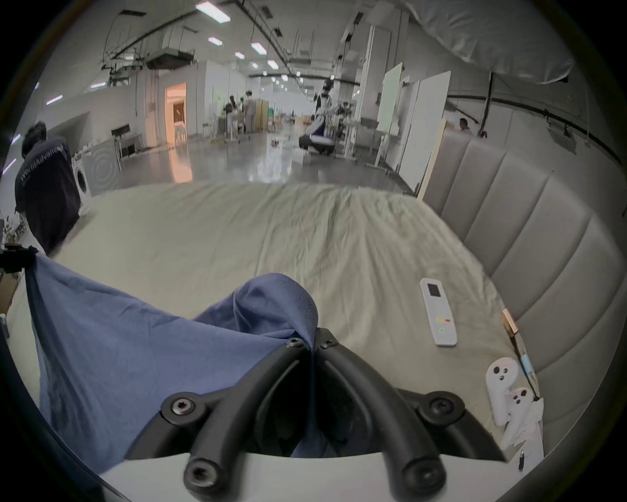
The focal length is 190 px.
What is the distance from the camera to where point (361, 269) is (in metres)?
0.37

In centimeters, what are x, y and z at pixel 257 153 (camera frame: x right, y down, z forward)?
(-109.4, -188.5, 316.4)

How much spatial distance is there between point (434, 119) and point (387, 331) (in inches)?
101.35

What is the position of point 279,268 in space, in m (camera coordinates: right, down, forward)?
(-0.065, 0.032, 0.349)

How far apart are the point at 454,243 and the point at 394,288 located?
33.7 cm

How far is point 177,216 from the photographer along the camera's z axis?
44.5cm

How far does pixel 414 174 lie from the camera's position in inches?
87.45

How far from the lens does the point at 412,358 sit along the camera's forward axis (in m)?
0.23

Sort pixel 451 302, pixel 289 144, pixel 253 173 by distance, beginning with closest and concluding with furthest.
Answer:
1. pixel 451 302
2. pixel 253 173
3. pixel 289 144

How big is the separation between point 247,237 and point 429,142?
2503 millimetres

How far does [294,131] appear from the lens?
5.30 m

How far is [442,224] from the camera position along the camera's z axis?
0.57m

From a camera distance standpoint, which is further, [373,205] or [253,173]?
[253,173]

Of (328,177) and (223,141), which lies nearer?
(328,177)

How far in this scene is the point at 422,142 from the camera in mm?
1958

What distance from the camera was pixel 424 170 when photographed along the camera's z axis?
1.95 m

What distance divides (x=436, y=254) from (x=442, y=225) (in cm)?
21.0

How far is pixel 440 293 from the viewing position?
0.32 meters

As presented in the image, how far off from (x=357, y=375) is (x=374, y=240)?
0.42 meters

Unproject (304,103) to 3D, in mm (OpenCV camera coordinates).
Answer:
(-292, -4834, 4796)

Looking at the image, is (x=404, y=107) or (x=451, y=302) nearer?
(x=451, y=302)

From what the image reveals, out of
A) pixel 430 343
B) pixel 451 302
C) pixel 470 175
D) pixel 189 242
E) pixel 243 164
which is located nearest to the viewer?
pixel 430 343

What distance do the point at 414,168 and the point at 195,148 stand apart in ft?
16.70
